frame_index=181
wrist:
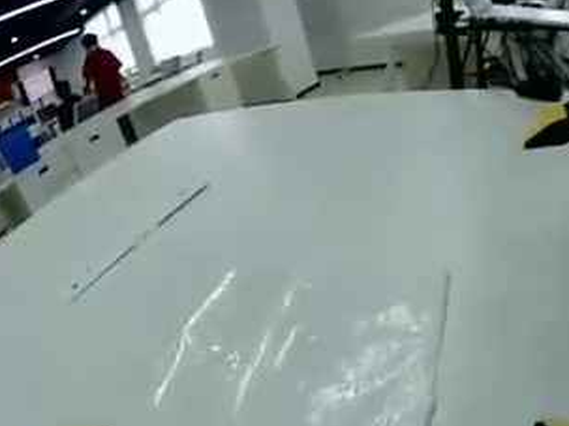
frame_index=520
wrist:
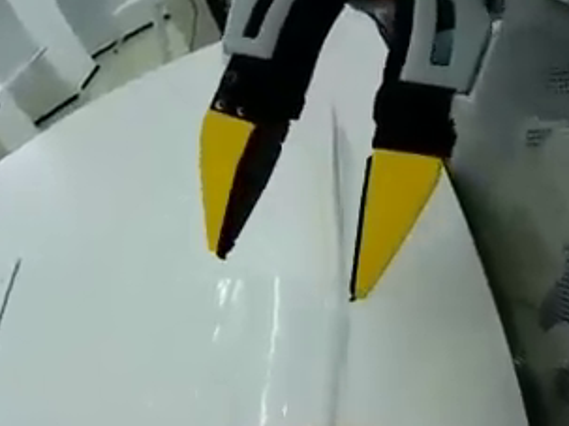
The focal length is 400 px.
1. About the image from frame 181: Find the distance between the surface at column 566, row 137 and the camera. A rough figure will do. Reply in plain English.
The distance from the camera to the surface at column 566, row 137 is 0.26 m.
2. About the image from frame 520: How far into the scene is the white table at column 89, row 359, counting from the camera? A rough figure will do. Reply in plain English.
The z-distance from the camera to the white table at column 89, row 359 is 0.33 m.
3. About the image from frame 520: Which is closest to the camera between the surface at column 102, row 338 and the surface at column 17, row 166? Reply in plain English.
Measured from the camera, the closer of the surface at column 102, row 338 and the surface at column 17, row 166 is the surface at column 102, row 338.
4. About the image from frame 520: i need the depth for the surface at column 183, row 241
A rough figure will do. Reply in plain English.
The distance between the lens and the surface at column 183, row 241 is 0.38 m.
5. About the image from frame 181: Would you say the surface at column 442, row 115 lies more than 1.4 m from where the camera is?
No
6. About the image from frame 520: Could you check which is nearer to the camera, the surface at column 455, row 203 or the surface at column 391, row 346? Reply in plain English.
Between the surface at column 455, row 203 and the surface at column 391, row 346, the one closer to the camera is the surface at column 391, row 346.
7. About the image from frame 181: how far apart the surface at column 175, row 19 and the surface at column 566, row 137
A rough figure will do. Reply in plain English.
The distance of the surface at column 175, row 19 from the surface at column 566, row 137 is about 5.65 m.
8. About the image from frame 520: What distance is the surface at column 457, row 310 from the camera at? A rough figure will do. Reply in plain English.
The photo places the surface at column 457, row 310 at a depth of 0.24 m.
